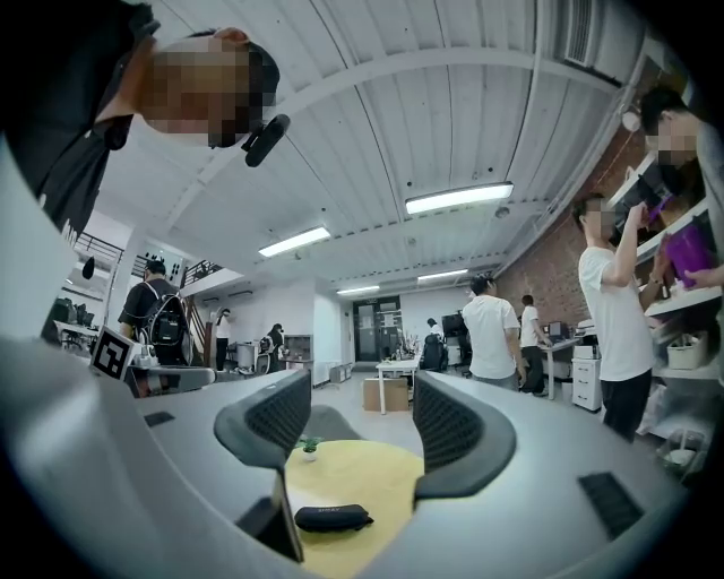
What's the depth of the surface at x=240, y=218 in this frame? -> Somewhere near 2.32 m.
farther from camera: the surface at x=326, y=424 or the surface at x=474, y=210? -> The surface at x=474, y=210 sits farther back.
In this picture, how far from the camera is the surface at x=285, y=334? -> Roughly 4.42 m from the viewpoint.
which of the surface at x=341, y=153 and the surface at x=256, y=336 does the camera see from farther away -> It's the surface at x=256, y=336.
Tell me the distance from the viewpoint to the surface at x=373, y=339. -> Estimated at 5.51 m.
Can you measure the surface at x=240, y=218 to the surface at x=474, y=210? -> The distance is about 3.83 m.
